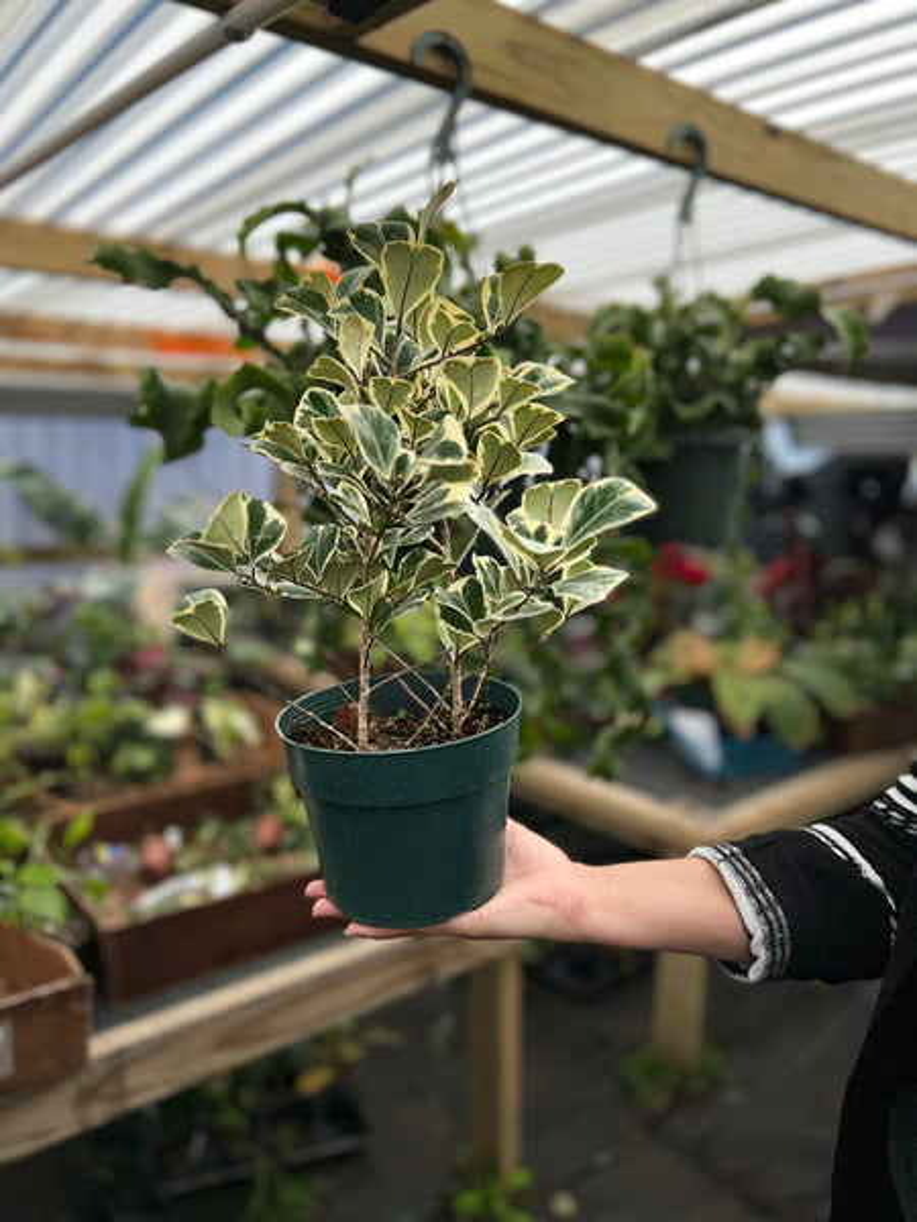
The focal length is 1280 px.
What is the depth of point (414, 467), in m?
0.697
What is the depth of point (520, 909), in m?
0.861
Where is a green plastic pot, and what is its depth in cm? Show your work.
Location: (406, 809)
Opposite edges: (375, 681), (439, 923)
Size in the image = sqrt((439 - 375)**2 + (923 - 681)**2) = 250 px
True size ~ 15.4 cm
Distance from the camera = focal length * true size / size in the image = 1280 * 15.4 / 250 = 78.8 cm
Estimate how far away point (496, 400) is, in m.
0.758
